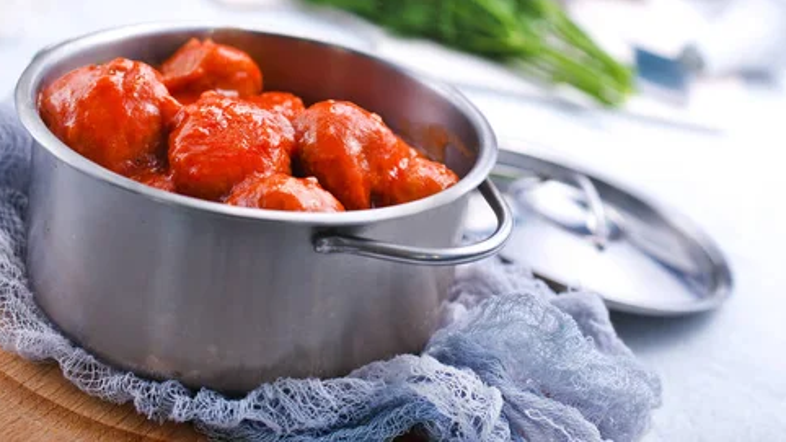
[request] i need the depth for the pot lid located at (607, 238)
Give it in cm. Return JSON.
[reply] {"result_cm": 69.4}
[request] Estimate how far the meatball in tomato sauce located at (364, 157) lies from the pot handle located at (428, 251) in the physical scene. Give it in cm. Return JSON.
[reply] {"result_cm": 6.3}
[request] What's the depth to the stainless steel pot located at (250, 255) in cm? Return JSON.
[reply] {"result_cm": 53.3}
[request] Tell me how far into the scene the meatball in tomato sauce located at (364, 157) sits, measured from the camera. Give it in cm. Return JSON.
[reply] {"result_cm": 59.3}
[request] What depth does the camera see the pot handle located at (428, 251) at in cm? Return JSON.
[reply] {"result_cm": 54.1}
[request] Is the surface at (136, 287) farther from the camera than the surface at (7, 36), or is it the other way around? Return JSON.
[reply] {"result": "surface at (7, 36)"}
